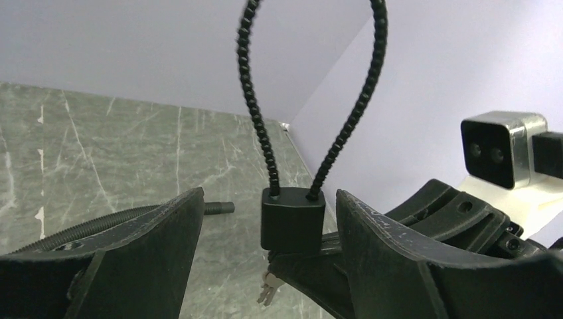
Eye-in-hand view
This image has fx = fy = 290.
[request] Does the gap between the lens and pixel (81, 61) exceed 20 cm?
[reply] Yes
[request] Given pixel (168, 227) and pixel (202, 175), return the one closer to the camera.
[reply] pixel (168, 227)
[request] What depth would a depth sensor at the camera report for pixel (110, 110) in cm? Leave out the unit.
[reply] 60
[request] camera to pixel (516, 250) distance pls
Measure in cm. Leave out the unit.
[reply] 14
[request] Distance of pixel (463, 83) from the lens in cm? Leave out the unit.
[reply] 59
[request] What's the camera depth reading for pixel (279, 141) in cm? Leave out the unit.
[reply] 87
